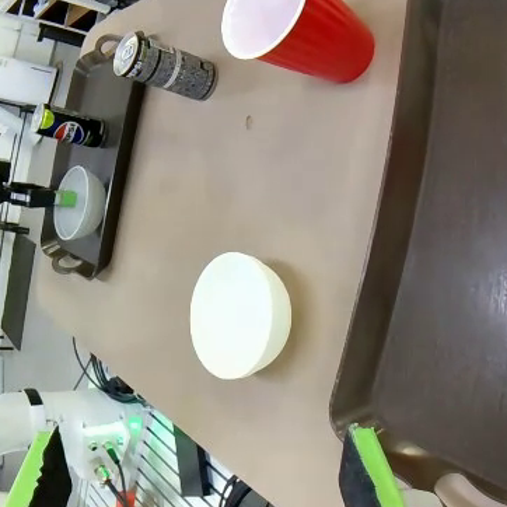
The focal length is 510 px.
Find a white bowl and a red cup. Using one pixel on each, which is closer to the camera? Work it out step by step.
White bowl: at (241, 300), depth ≈ 45.4 cm
Red cup: at (300, 34), depth ≈ 32.8 cm
Comparison: 32.8 < 45.4
Closer: red cup
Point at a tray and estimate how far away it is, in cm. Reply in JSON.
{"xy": [490, 359], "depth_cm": 29.4}
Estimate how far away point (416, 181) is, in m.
0.35
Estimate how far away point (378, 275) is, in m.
0.35
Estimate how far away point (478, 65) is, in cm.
30.3
